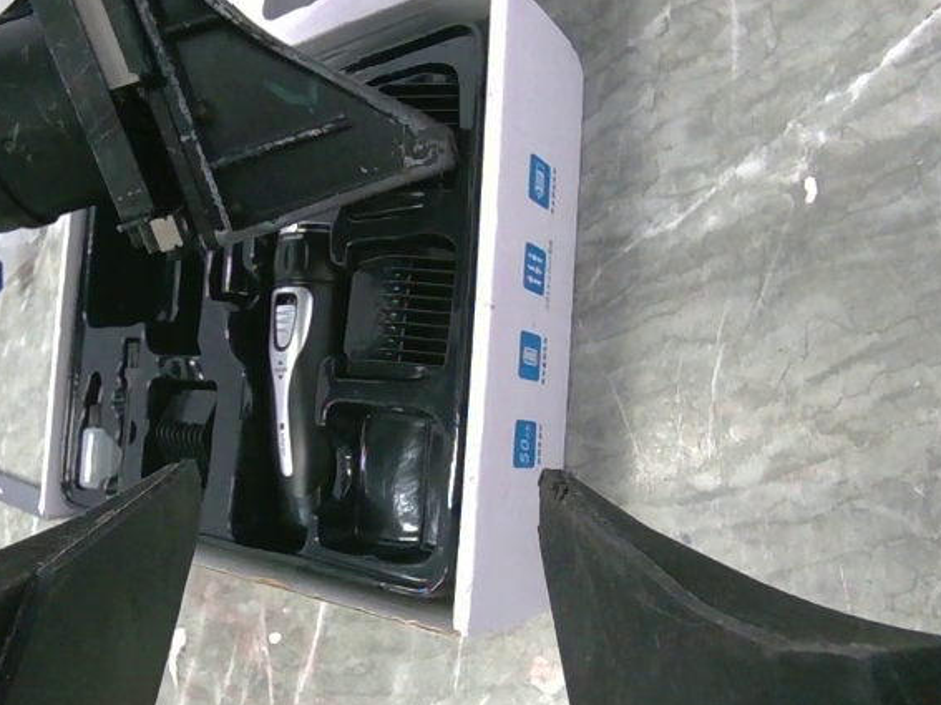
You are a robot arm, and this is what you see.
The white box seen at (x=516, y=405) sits two hundred thirty-one millimetres from the camera.
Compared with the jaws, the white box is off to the right.
